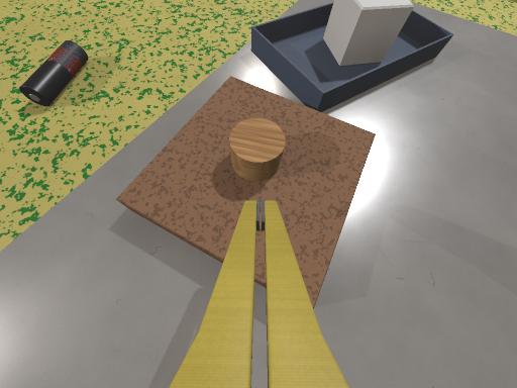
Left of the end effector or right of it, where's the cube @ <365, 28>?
Right
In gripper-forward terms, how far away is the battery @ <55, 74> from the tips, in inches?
5.2 in
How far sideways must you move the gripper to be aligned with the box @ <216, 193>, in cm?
Left 3.0 cm
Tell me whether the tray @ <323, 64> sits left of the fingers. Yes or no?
No
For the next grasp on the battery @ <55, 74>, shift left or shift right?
Left
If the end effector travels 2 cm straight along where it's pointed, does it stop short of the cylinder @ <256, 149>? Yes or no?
Yes
